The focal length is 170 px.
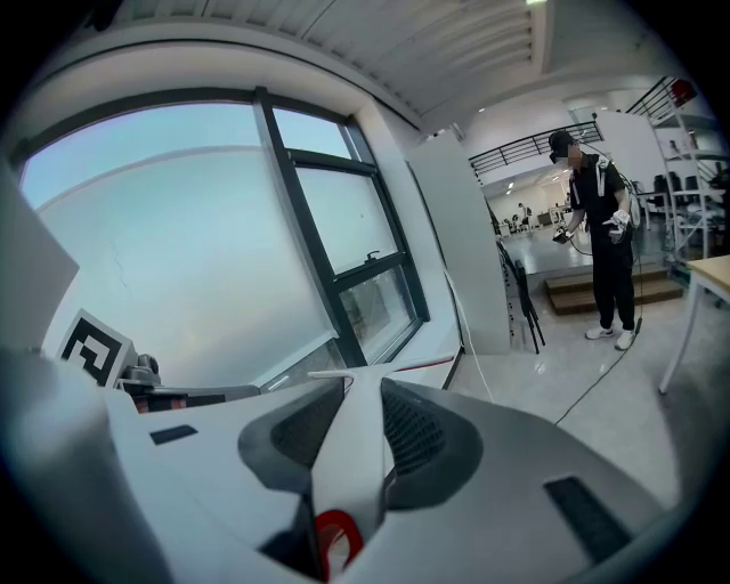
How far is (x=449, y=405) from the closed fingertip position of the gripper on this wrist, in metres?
0.062

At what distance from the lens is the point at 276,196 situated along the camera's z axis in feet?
2.782

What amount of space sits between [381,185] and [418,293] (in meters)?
1.072

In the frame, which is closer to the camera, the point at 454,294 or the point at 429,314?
the point at 454,294

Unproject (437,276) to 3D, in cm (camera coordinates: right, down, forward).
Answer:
(66.3, -17.0, 146.5)

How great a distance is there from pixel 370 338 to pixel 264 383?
2.550 feet

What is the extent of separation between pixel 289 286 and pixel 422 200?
1.247 metres

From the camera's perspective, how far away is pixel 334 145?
1.223m

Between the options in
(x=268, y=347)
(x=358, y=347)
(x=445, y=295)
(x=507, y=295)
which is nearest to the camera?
(x=268, y=347)

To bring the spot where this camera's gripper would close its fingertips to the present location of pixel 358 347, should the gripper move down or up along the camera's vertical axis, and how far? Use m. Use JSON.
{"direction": "down", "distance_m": 0.259}

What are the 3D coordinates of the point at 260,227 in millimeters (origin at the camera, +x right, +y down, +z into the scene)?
(-527, -352, 784)

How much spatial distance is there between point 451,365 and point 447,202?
52.20 inches

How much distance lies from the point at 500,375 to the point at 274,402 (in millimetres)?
1679

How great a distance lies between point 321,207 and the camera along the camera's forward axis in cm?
104.9

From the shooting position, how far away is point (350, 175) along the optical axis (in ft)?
4.234

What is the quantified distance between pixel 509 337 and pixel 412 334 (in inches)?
33.88

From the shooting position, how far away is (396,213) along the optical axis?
147.2cm

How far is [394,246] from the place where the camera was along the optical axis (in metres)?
1.531

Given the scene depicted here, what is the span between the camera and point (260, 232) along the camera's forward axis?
0.782 metres

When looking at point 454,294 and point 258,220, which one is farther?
point 454,294

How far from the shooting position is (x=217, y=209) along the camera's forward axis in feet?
2.069

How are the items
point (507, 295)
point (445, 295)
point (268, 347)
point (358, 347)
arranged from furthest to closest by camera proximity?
point (445, 295), point (507, 295), point (358, 347), point (268, 347)

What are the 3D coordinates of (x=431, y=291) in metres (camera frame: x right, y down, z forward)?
(0.643, -0.039, 1.552)

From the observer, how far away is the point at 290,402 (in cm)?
7.1

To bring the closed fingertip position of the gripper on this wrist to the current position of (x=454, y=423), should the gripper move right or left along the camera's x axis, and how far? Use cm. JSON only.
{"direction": "right", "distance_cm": 4.3}

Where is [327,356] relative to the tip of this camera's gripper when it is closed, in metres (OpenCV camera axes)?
(-0.203, 0.312, 0.891)

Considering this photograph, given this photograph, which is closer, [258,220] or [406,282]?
[258,220]
